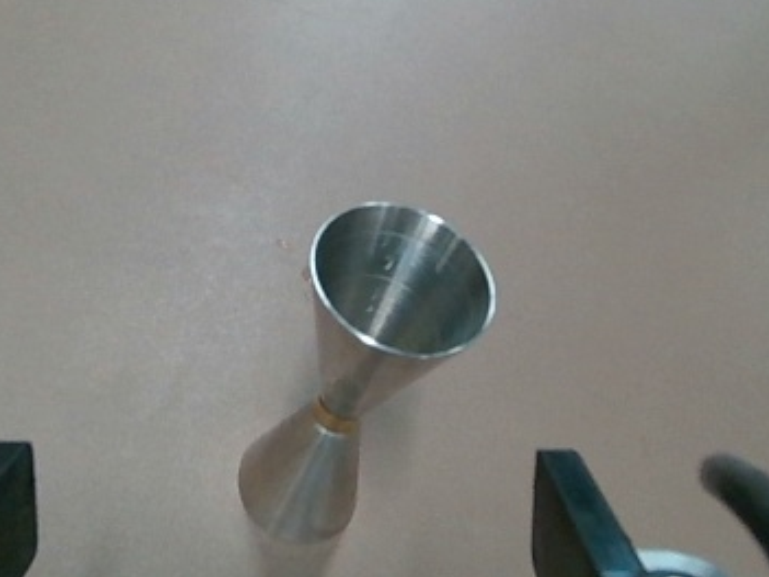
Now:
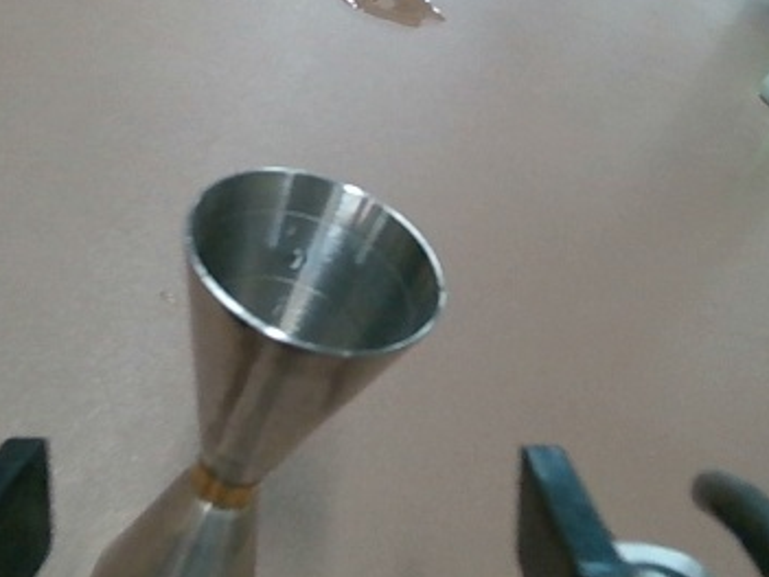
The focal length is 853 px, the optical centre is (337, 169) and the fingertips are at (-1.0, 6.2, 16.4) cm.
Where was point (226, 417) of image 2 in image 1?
[336, 372]
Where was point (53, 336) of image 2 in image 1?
[191, 283]
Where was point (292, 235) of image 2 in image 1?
[385, 246]
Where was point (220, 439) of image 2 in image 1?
[332, 386]
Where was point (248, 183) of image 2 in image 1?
[353, 215]
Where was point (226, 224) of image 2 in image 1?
[338, 244]
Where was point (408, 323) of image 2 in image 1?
[470, 327]
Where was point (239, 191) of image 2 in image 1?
[347, 222]
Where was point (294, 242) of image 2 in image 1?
[387, 251]
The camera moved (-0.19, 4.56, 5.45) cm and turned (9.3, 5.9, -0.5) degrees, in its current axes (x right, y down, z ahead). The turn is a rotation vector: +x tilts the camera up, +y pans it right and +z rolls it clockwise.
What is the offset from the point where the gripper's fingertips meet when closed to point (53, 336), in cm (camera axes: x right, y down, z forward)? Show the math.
Same point in image 1: (191, 283)
Lens distortion: small
Without the rotation = (191, 283) rotated by (-9.3, -5.9, 0.5) degrees = (90, 431)
Disparity in y = 431 - 336 = 95 px
Pixels from centre = 431 - 169 = 262 px
Depth = (focal length · move down - pixels from centre · move ahead) / disparity = (853 · 4.56 - 262 · 5.45) / 95 = (3889.68 - 1427.9) / 95 = 2461.78 / 95 = 25.9 cm
Right of the camera = (x - centre x) · depth / focal length = (53 - 337) · 25.9 / 853 = -8.6 cm
Down from the camera = (y - centre y) · depth / focal length = (336 - 169) · 25.9 / 853 = 5.1 cm
From the fingertips = (right, down, depth) - fingertips = (-8.6, 5.1, 25.9) - (-1.0, 6.2, 16.4) = (-7.6, -1.1, 9.5) cm
Would closing now pinch that exact spot? no
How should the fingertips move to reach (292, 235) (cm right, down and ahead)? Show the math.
Same point in image 1: (385, 246)
Lens distortion: small
Without the rotation = (385, 246) rotated by (-9.3, -5.9, 0.5) degrees = (296, 389)
Disparity in y = 389 - 235 = 154 px
Pixels from centre = 389 - 169 = 220 px
Depth = (focal length · move down - pixels from centre · move ahead) / disparity = (853 · 4.56 - 220 · 5.45) / 154 = (3889.68 - 1199) / 154 = 2690.68 / 154 = 17.5 cm
Right of the camera = (x - centre x) · depth / focal length = (292 - 337) · 17.5 / 853 = -0.9 cm
Down from the camera = (y - centre y) · depth / focal length = (235 - 169) · 17.5 / 853 = 1.4 cm
From the fingertips = (right, down, depth) - fingertips = (-0.9, 1.4, 17.5) - (-1.0, 6.2, 16.4) = (0.1, -4.8, 1.1) cm
Would closing now pinch that exact spot? no
